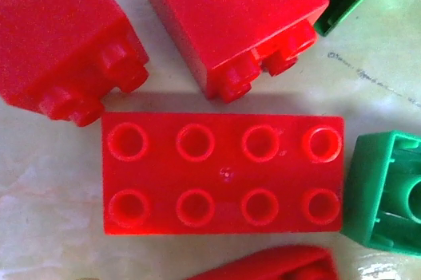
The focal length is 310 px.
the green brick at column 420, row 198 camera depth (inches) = 3.5
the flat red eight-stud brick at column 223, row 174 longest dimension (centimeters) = 6.1
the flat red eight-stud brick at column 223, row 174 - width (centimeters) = 3.0
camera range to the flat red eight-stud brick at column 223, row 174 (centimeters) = 7.9
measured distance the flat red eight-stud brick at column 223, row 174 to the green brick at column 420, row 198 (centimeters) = 5.7
